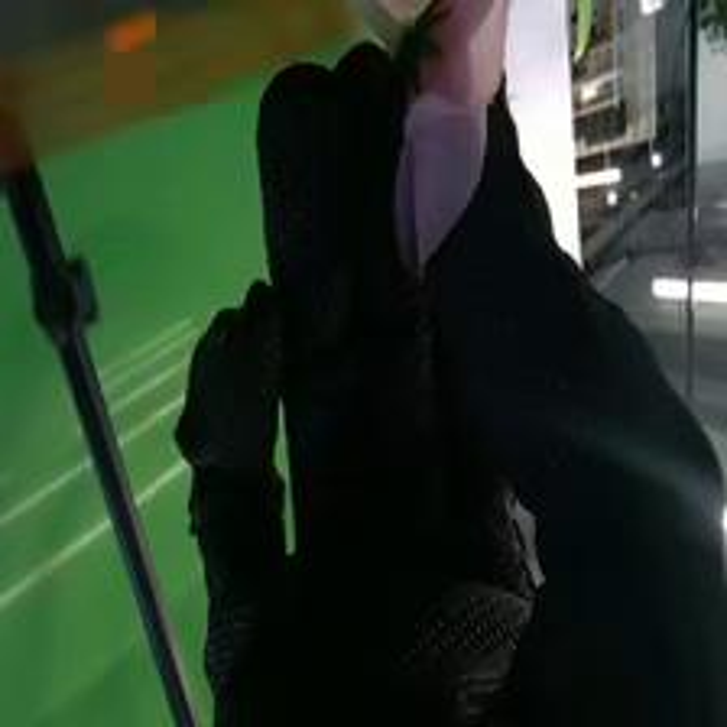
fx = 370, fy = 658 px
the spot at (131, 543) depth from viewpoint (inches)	12.5
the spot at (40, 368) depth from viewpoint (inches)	36.5
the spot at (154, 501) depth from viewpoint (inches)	41.7
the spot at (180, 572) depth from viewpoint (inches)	43.8
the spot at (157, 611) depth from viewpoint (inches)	13.0
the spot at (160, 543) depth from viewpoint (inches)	42.4
